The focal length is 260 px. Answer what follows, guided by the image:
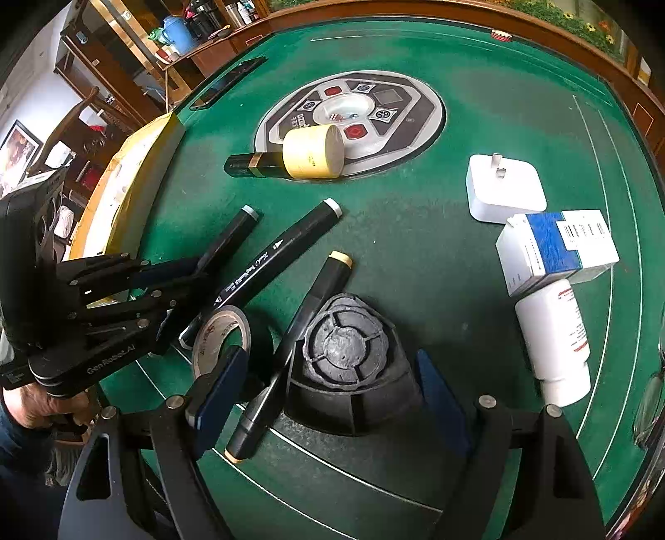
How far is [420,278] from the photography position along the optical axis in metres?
0.142

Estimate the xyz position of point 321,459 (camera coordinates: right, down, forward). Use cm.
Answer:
(-0.6, 10.4, 12.1)

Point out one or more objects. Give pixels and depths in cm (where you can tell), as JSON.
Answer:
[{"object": "blue-and-white box", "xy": [557, 249]}, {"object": "white bottle", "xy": [555, 345]}, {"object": "cream cap", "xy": [340, 258], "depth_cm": 14.9}, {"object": "white plug adapter", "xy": [504, 191], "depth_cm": 11.7}]

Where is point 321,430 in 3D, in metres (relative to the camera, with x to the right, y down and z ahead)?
(-0.004, 0.074, 0.109)

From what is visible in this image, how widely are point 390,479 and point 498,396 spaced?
75 mm

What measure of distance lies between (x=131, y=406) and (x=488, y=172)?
35.0 centimetres

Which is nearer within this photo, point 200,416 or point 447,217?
point 200,416

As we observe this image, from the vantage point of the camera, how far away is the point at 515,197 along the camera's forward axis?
114mm

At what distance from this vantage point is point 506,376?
10.9 cm

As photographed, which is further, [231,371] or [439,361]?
[439,361]

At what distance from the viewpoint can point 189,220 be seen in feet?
0.716

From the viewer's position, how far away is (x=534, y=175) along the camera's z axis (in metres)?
0.113

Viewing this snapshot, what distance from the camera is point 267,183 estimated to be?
20.2 centimetres

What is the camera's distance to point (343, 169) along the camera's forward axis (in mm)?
183

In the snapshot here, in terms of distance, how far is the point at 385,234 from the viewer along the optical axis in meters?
0.157

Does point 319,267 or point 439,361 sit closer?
point 439,361

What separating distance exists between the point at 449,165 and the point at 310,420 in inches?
7.42

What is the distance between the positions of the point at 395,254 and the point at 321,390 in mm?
89
